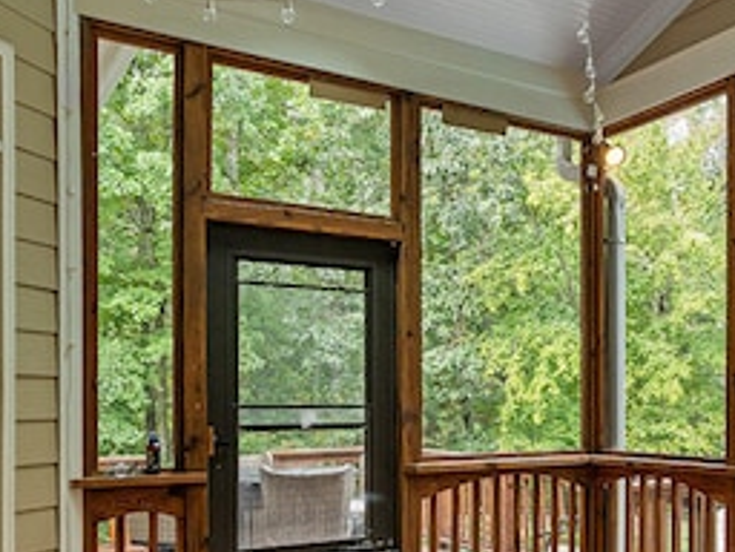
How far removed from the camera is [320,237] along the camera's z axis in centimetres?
429

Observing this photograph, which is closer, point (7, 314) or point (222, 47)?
point (7, 314)

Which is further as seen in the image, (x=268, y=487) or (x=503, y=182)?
(x=503, y=182)

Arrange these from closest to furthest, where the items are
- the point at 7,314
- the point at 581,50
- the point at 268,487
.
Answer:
the point at 7,314 < the point at 268,487 < the point at 581,50

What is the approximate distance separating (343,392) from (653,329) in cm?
172

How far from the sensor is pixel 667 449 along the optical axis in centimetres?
438

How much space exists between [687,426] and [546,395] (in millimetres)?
896

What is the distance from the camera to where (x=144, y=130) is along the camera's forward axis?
4.13 metres

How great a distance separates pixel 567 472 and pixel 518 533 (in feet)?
1.42

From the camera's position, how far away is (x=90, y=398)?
376cm

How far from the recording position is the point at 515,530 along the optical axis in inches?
179

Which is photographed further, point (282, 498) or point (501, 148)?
point (501, 148)

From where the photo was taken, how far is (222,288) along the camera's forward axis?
408 cm

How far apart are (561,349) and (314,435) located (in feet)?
5.22

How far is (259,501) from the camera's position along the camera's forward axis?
159 inches

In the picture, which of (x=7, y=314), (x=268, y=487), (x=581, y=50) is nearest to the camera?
(x=7, y=314)

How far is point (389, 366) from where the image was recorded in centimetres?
432

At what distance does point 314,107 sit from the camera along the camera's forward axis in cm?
441

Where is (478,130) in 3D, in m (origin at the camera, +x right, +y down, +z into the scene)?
(0.59, -0.75, 4.72)

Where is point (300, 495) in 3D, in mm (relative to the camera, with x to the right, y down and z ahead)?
(-292, 1004, 4112)

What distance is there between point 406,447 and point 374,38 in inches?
75.7

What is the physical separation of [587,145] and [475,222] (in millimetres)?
827

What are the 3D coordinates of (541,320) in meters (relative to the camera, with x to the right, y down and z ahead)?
(0.99, 0.25, 4.99)
